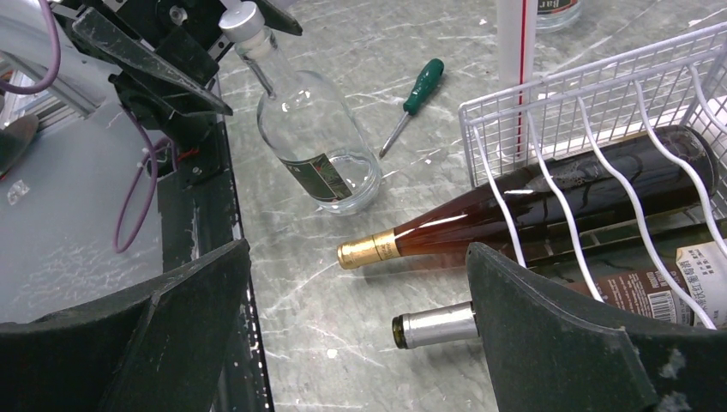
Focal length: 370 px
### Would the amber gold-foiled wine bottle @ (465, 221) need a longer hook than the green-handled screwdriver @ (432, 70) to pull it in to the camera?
No

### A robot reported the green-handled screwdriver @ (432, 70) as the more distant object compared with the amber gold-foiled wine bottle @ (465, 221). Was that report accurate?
Yes

